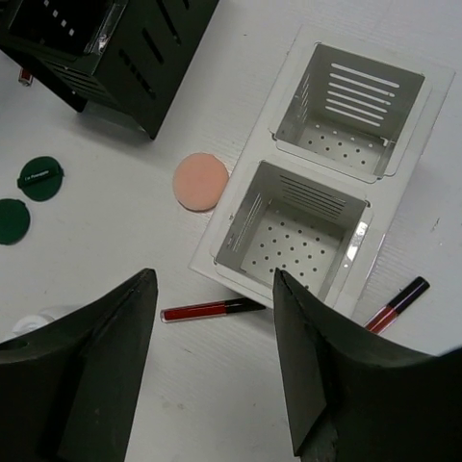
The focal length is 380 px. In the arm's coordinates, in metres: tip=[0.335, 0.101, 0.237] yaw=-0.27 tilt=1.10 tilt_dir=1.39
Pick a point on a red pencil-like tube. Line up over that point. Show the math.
Red pencil-like tube: at (242, 305)
Spot straight below the gripper: (246, 291)
Offset right in the picture ≈ -0.021 m
Offset up in the picture ≈ -0.006 m
Picture right, in the arm's axes = (cos(yaw), sin(yaw)) = (cos(-0.27), sin(-0.27)) = (0.964, -0.267)
Picture up, in the arm's axes = (-sin(yaw), cos(yaw)) = (0.267, 0.964)
Move = offset right × picture right + offset up × picture up = -0.021 × (0.964, -0.267) + (-0.006) × (0.267, 0.964) = (-0.022, 0.000) m
Goal = tip + move = (0.335, 0.101) + (-0.022, 0.000) = (0.313, 0.101) m
Distance to move = √((-0.022)² + 0.000²) = 0.022 m
Lined up to begin with (within 0.02 m)? 0.022 ≥ 0.02, so no
